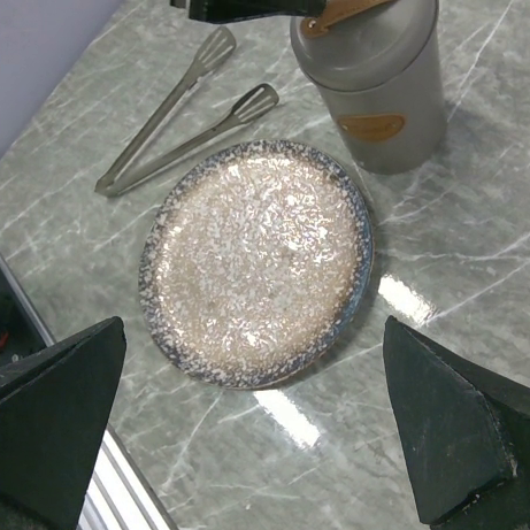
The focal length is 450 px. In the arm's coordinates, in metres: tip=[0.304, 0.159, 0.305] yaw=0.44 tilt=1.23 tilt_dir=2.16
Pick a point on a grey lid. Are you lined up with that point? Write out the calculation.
Grey lid: pixel (367, 48)
Going straight down, the gripper lands at: (396, 389)
Gap right in the picture: about 0.027 m, after correcting for the viewing angle (in raw pixels, the point is left of the landing spot)
Gap up in the picture: about 0.221 m
Picture right, in the arm's axes = (cos(yaw), sin(yaw)) = (cos(0.44), sin(0.44)) = (0.905, 0.426)
Picture up, in the arm's axes = (-sin(yaw), cos(yaw)) = (-0.426, 0.905)
Move = gap right * picture right + gap up * picture up = 0.027 * (0.905, 0.426) + 0.221 * (-0.426, 0.905) = (-0.070, 0.212) m
New position = tip + move = (0.304, 0.159) + (-0.070, 0.212) = (0.234, 0.371) m
Distance to move = sqrt((-0.070)^2 + 0.212^2) = 0.223 m
Lined up (within 0.02 m)? 0.223 >= 0.02, so no
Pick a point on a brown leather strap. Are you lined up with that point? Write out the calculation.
Brown leather strap: pixel (310, 31)
Going straight down, the gripper lands at: (396, 389)
Gap right in the picture: about -0.013 m
Gap up in the picture: about 0.248 m
Picture right, in the arm's axes = (cos(yaw), sin(yaw)) = (cos(0.44), sin(0.44)) = (0.905, 0.426)
Picture up, in the arm's axes = (-sin(yaw), cos(yaw)) = (-0.426, 0.905)
Move = gap right * picture right + gap up * picture up = -0.013 * (0.905, 0.426) + 0.248 * (-0.426, 0.905) = (-0.117, 0.219) m
New position = tip + move = (0.304, 0.159) + (-0.117, 0.219) = (0.187, 0.378) m
Distance to move = sqrt((-0.117)^2 + 0.219^2) = 0.248 m
Lined up (within 0.02 m)? 0.248 >= 0.02, so no
